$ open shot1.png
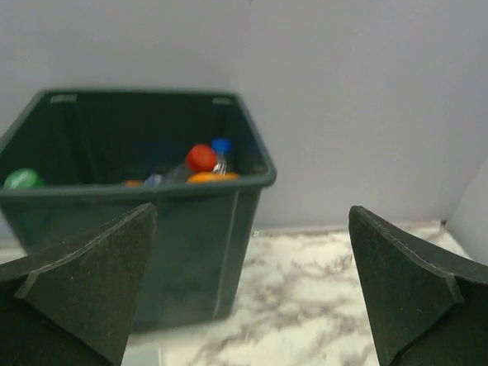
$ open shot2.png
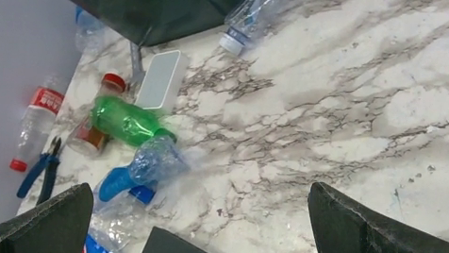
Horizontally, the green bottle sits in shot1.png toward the left.
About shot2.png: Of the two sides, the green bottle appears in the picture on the left.
